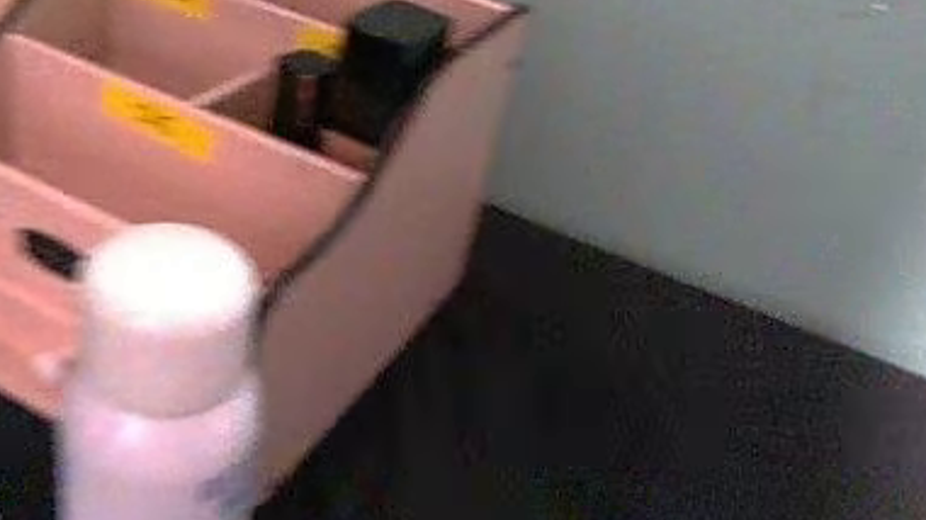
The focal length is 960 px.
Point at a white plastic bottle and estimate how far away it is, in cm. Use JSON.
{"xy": [161, 404], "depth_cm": 19.2}
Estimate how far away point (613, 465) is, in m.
0.382
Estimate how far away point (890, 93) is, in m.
0.427
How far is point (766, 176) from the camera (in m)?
0.469
